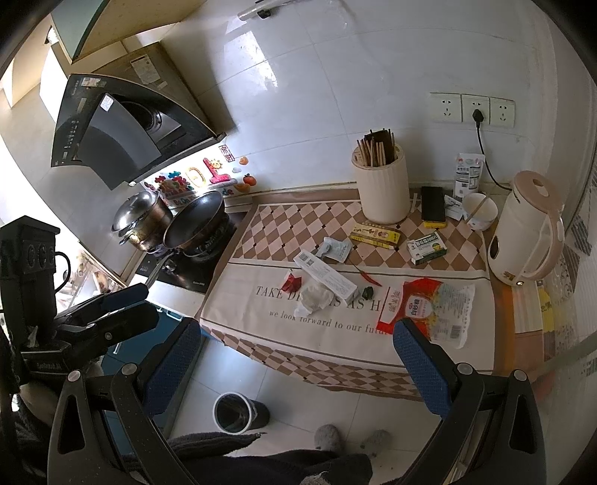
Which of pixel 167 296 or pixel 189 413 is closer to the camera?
pixel 167 296

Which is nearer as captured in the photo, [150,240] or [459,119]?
[459,119]

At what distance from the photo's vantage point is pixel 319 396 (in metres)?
1.043

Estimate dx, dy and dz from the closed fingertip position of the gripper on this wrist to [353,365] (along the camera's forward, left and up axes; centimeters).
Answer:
(32.8, -12.1, -21.4)

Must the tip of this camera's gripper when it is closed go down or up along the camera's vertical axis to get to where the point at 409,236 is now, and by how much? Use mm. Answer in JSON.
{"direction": "up", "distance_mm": 79}

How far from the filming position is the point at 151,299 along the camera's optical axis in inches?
33.99

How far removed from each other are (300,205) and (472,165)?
0.626m

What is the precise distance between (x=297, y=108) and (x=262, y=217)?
1.472 ft

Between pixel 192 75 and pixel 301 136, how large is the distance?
44.2cm

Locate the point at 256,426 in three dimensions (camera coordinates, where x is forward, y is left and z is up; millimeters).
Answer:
(922, 215, -893)

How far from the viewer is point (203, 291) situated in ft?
2.518

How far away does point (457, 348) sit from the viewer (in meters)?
0.365

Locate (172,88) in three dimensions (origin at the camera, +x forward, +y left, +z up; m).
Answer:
(0.500, 0.386, 0.501)

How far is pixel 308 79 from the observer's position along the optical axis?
0.508 meters

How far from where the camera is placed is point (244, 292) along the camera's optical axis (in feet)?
2.267

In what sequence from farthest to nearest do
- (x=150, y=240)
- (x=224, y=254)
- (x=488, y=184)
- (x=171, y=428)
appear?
(x=171, y=428)
(x=150, y=240)
(x=224, y=254)
(x=488, y=184)

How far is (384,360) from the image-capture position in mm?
429

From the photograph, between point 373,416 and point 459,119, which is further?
point 373,416

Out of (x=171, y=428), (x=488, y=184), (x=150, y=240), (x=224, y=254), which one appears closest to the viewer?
(x=488, y=184)

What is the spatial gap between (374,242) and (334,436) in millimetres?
972

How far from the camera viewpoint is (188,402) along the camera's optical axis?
1.262m

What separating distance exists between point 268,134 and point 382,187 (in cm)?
41.4

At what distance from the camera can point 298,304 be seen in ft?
1.924

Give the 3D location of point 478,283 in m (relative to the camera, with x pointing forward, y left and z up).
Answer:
(0.424, -0.428, -0.075)

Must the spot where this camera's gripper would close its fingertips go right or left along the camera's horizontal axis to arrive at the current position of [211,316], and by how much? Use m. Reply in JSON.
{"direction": "left", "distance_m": 0.274}

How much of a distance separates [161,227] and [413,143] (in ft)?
3.650

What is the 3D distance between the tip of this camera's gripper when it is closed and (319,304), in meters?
0.445
